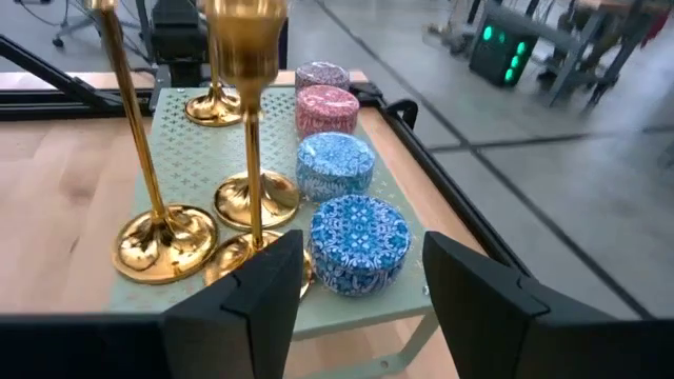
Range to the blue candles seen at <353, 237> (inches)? 7.9 inches
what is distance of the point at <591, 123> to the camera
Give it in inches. 109.2 inches
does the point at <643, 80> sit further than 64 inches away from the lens yes
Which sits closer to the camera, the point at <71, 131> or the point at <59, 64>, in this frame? the point at <71, 131>
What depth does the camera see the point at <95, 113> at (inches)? 22.2 inches
